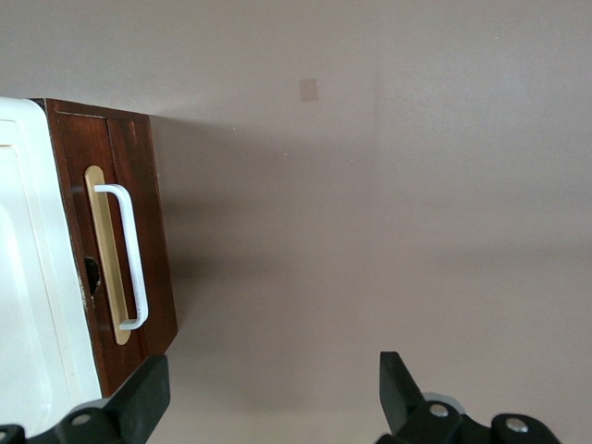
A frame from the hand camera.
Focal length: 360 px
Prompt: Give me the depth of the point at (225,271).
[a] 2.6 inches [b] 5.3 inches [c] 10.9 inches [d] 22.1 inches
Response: d

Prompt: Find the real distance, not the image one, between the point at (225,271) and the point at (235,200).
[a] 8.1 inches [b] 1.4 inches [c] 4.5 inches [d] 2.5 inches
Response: c

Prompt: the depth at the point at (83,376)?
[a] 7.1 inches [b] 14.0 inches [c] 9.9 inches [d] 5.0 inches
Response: b

